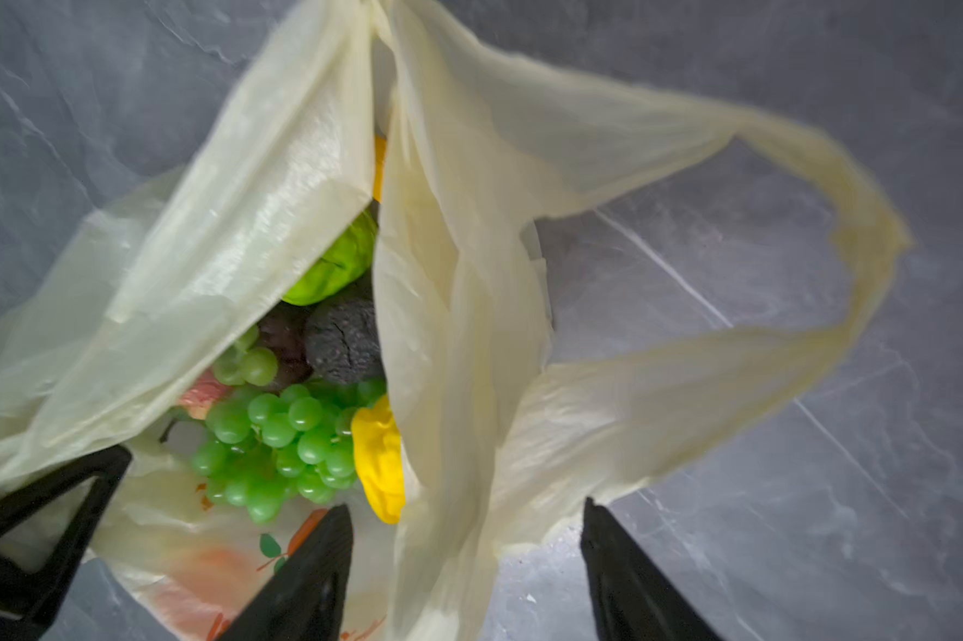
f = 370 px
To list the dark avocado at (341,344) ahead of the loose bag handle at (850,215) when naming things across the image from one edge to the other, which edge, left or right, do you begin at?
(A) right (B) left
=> (B)
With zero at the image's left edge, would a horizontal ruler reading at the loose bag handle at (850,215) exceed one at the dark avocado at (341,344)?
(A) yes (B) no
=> (A)
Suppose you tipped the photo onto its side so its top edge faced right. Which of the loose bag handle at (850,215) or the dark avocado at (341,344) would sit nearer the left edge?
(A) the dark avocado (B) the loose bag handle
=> (A)
